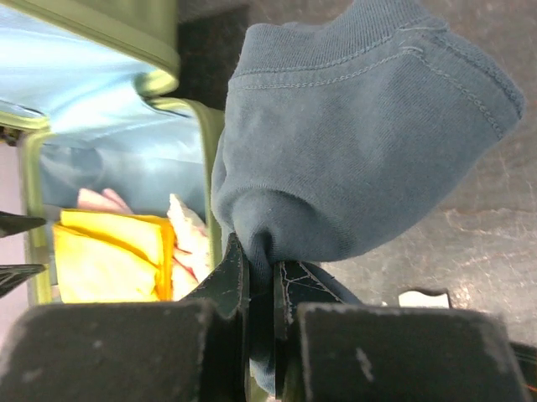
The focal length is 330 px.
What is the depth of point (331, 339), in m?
0.032
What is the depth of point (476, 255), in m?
0.325
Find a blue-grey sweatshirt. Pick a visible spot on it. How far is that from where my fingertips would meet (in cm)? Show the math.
Where the fingertips would meet: pixel (264, 239), depth ≈ 14.9 cm
Blue-grey sweatshirt: pixel (361, 134), depth ≈ 11.6 cm
Ahead = object depth - fingertip depth = 11.6 - 14.9 = -3.3 cm
Right of the fingertips ≈ 3.5 cm
Down from the fingertips ≈ -4.1 cm
Straight-line distance = √(ahead² + right² + down²) = √((-3.3)² + 3.5² + (-4.1)²) = 6.3 cm
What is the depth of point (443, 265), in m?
0.341
